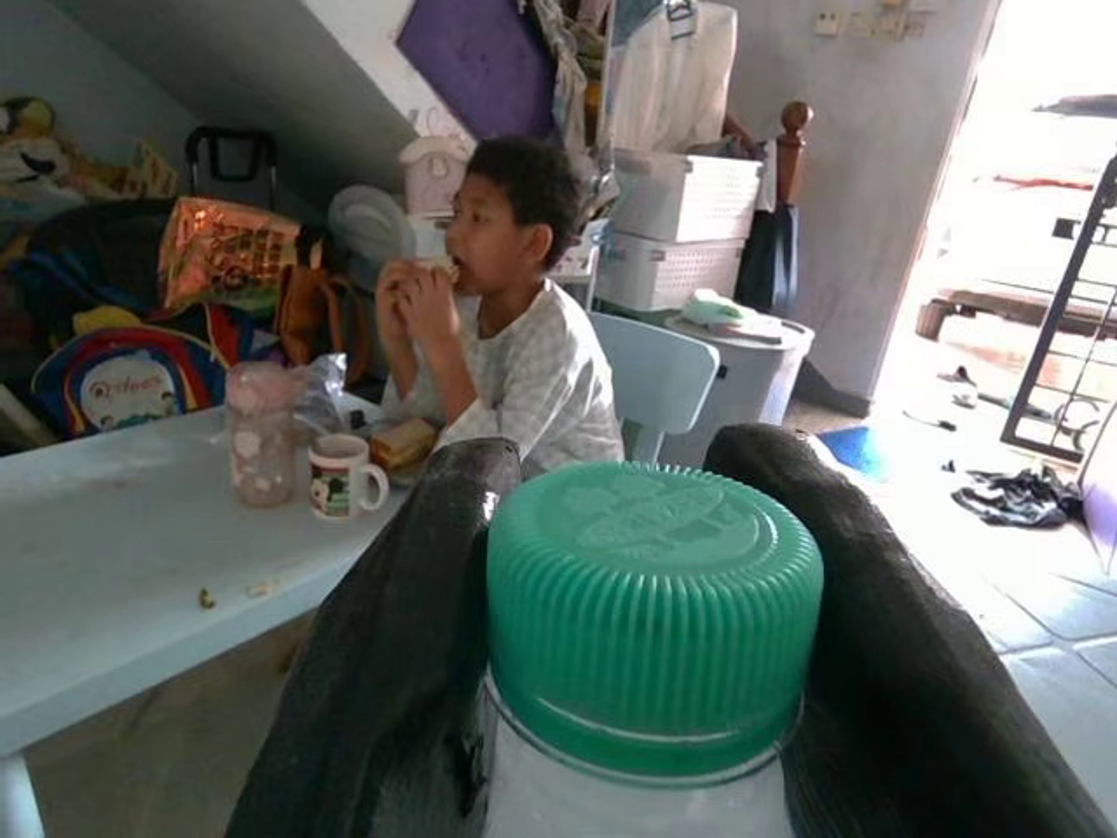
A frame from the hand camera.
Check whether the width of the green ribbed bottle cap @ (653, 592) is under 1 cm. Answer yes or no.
No.
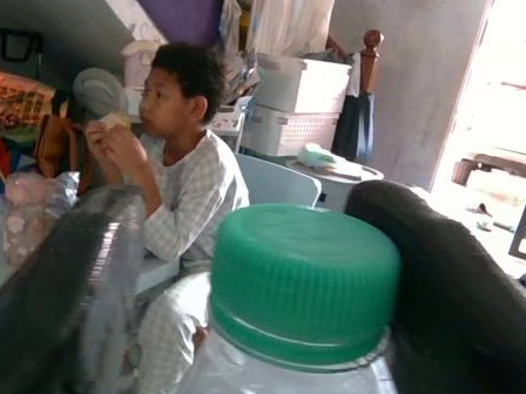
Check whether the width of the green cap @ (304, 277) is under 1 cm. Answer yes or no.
No.
